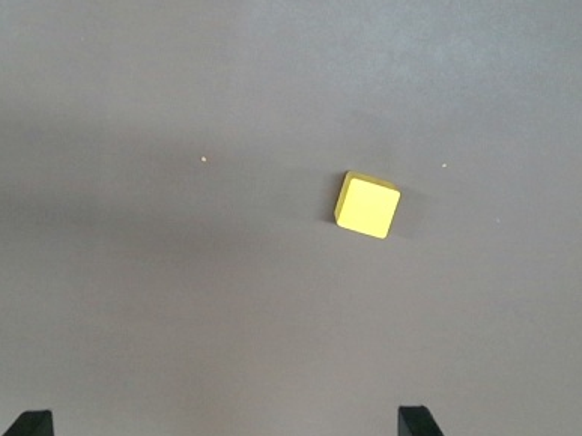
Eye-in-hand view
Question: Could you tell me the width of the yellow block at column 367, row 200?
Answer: 5.3 centimetres.

